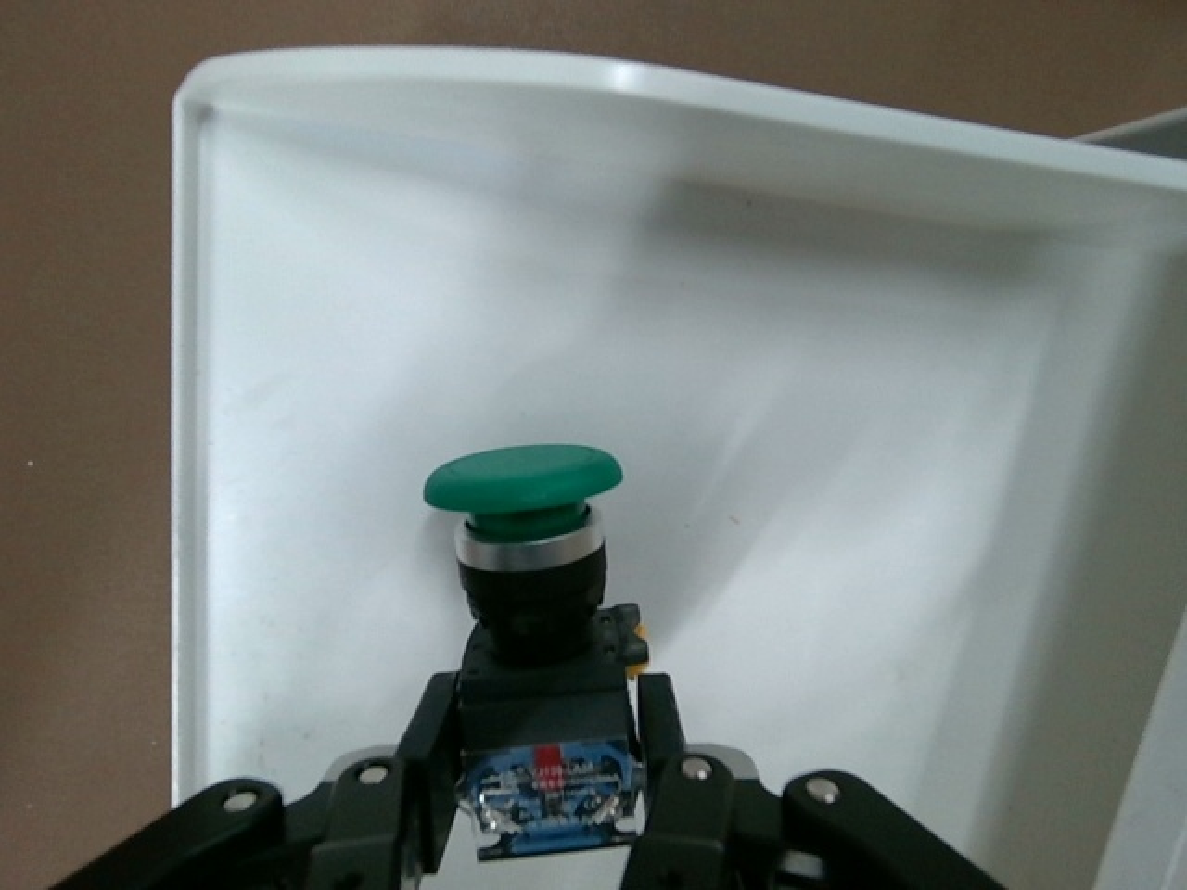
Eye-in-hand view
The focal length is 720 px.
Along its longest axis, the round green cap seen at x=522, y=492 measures 3.8 cm.
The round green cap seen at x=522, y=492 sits 13.9 cm from the camera.
